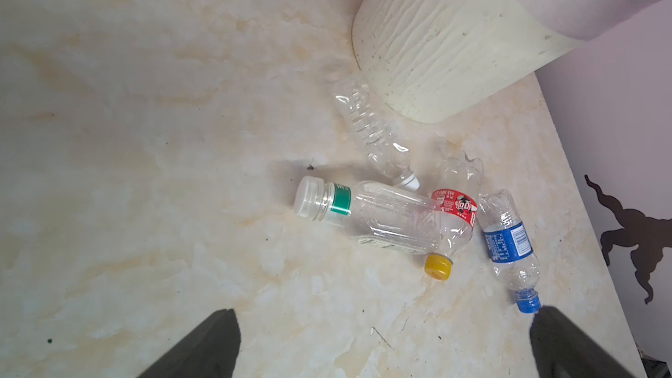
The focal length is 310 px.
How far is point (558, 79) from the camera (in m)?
0.744
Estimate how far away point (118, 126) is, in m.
0.281
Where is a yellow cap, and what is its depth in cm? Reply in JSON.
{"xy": [438, 266], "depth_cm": 35.8}
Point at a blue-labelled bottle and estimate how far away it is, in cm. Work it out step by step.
Location: (515, 261)
Edge pixels: (492, 260), (530, 243)
Apparent span = sqrt((530 - 492)^2 + (260 - 243)^2) = 42 px
Physical span ≈ 5.5 cm
Distance from the camera = focal length * physical span / apparent span = 310 * 5.5 / 42 = 40.6 cm
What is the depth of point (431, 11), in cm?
32.4
